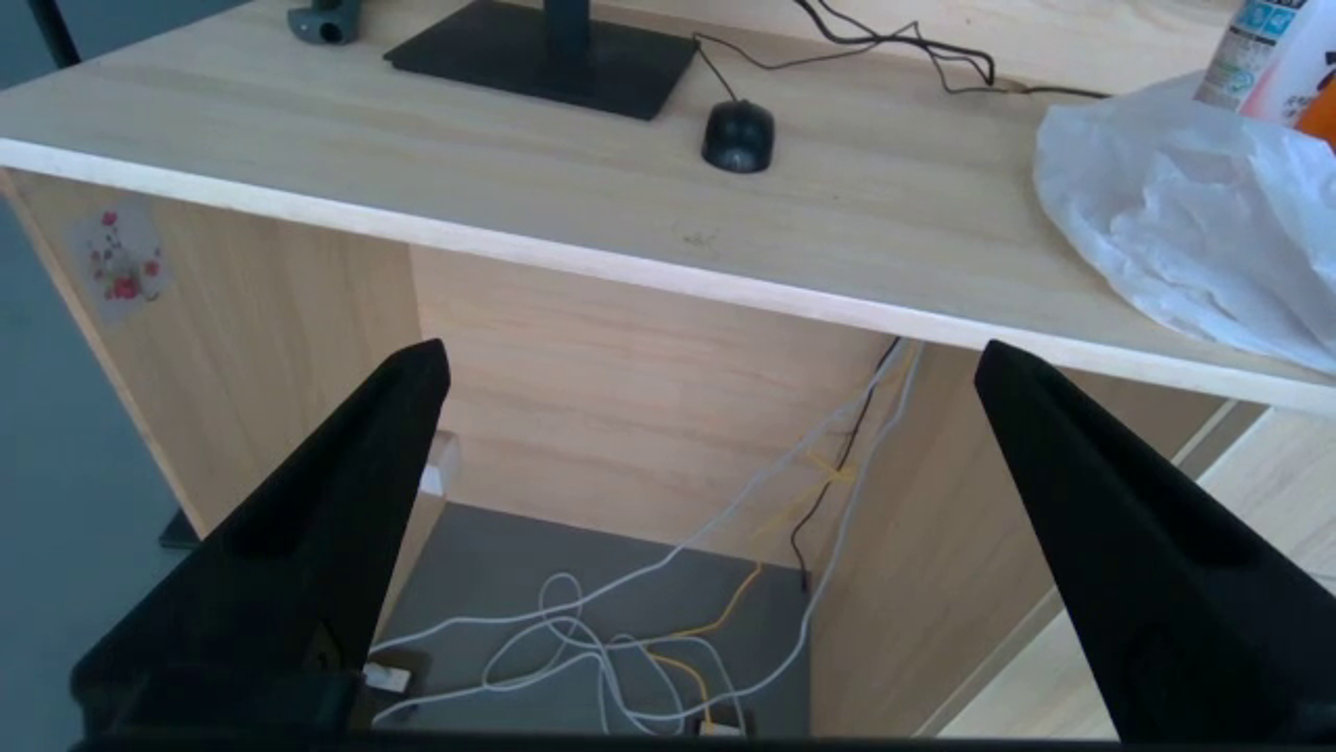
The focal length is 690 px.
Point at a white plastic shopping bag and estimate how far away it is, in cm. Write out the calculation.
Position in the image: (1184, 186)
Opposite edges: (1167, 323), (1225, 112)
Apparent span = √((1225 − 1167)² + (323 − 112)²) = 219 px
Actual span ≈ 11.7 cm
Depth = focal length × actual span / apparent span = 690 × 11.7 / 219 = 36.9 cm
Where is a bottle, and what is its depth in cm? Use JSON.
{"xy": [1274, 65], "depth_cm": 40.6}
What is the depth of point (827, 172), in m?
0.49
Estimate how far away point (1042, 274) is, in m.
0.42
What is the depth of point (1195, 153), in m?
0.38
